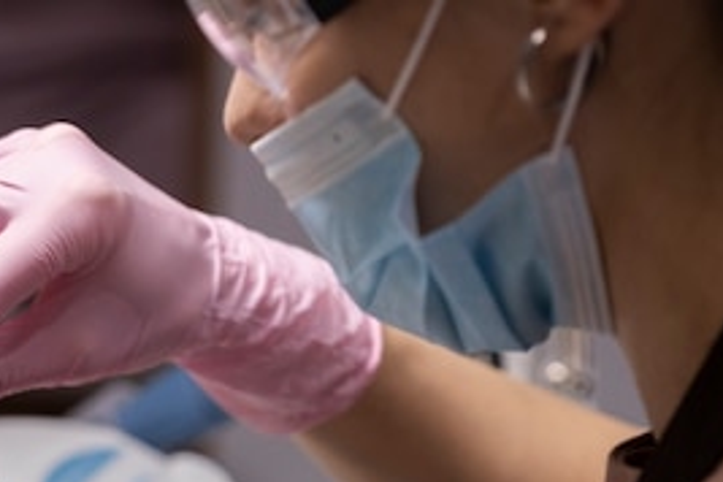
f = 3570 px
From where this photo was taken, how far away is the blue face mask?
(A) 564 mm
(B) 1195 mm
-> (B)
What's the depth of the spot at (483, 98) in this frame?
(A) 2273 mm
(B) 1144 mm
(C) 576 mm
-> (B)
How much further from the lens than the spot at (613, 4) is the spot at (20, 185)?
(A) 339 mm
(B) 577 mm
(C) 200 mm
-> (C)
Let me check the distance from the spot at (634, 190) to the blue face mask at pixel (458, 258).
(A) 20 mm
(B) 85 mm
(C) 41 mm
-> (B)
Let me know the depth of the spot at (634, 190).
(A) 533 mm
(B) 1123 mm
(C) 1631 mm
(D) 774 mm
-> (B)
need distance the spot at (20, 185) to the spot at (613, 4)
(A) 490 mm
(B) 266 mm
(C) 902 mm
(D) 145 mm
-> (B)
